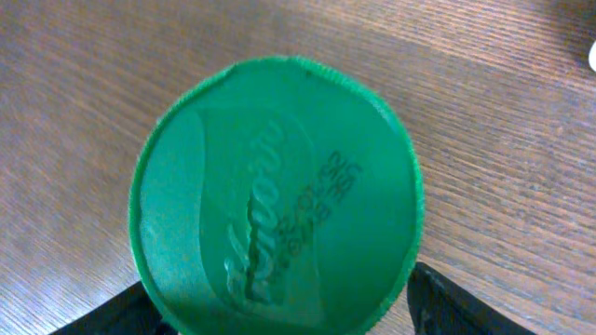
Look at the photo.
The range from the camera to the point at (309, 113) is 7 centimeters.
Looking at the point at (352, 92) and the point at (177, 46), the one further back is the point at (177, 46).
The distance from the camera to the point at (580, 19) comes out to 14 centimeters.
